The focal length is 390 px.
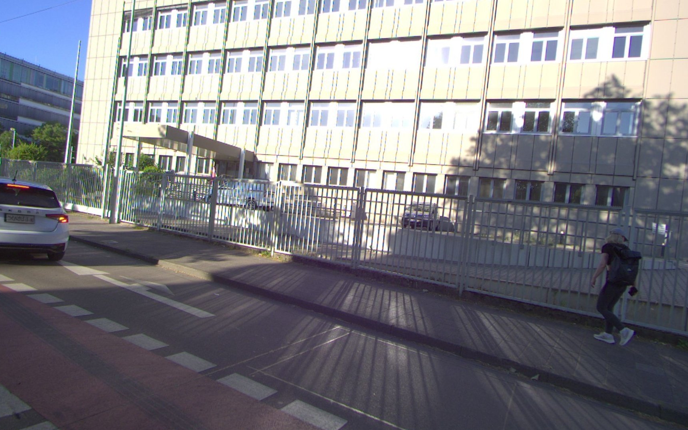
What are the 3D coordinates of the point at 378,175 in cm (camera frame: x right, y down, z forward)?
(269, -292, 3051)

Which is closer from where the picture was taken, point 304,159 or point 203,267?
point 203,267

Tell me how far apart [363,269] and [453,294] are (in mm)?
2145

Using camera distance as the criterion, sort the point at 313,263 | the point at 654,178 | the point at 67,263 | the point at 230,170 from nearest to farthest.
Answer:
the point at 67,263, the point at 313,263, the point at 654,178, the point at 230,170

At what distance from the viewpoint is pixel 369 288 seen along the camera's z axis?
311 inches

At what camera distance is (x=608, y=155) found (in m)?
25.0

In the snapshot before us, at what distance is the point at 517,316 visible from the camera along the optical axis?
22.7ft

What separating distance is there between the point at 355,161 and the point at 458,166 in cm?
786

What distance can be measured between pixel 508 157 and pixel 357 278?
71.9ft

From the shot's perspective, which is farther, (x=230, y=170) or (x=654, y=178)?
(x=230, y=170)

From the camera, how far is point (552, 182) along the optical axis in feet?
85.4

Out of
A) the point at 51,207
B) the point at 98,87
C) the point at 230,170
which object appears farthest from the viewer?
the point at 98,87

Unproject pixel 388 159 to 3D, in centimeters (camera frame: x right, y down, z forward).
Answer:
(340, -410, 3019)

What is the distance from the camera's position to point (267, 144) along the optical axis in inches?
1365

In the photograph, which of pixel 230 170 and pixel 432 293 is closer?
pixel 432 293

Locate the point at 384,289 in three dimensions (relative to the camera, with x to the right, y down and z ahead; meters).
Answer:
(0.81, 1.46, 7.98)

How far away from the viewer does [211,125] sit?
3731cm

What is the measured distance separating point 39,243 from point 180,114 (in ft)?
115

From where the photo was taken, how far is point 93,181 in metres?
15.7

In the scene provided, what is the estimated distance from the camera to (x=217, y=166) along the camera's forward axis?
36.0 meters

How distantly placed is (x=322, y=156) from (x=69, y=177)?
18.7m

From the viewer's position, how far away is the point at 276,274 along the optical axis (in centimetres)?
842

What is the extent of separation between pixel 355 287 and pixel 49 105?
92.6 m
